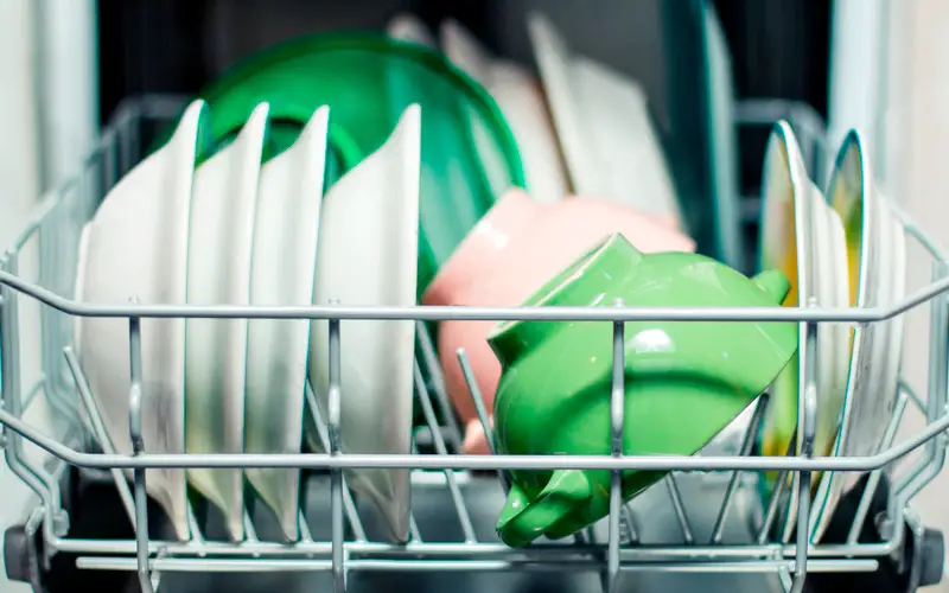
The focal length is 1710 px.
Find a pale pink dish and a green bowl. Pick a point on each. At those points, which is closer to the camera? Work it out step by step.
Pale pink dish: pixel (520, 273), depth ≈ 92.9 cm
Green bowl: pixel (374, 115), depth ≈ 110.6 cm
Compare the depths: 92.9 < 110.6
Closer: pale pink dish
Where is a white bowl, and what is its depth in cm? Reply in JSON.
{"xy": [221, 335], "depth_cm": 84.2}
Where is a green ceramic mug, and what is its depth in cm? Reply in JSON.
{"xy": [655, 376], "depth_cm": 80.6}
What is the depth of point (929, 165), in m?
1.14
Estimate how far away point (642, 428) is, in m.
0.81
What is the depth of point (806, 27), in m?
1.22
